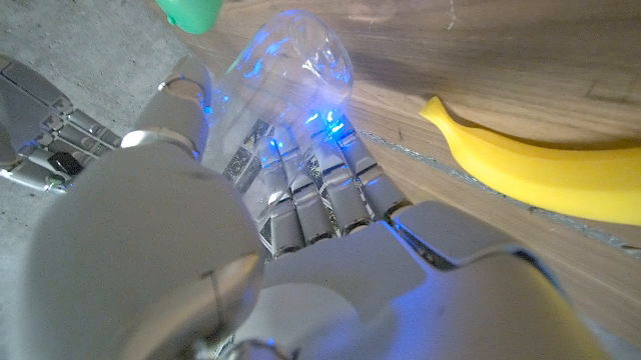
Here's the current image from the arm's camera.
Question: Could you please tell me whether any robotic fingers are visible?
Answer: Yes, they are.

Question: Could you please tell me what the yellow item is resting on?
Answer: The banana is on the wooden surface.

Question: In three-dimensional space, how far apart are the toy banana @ (x=531, y=160) and pixel (x=561, y=247)?
Answer: about 16.2 cm

Question: what is distance of the toy banana @ (x=531, y=160) to the camera
Answer: about 14.3 cm

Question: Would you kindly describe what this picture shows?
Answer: A metallic robotic hand is at a clear, transparent object near a wooden surface, with a yellow banana to the right, part of a green object at the top and another robotic hand at the left.

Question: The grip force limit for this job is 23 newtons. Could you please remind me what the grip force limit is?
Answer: 23 newtons

Question: What distance separates pixel (x=565, y=113) from the camera?
Answer: about 12.4 cm

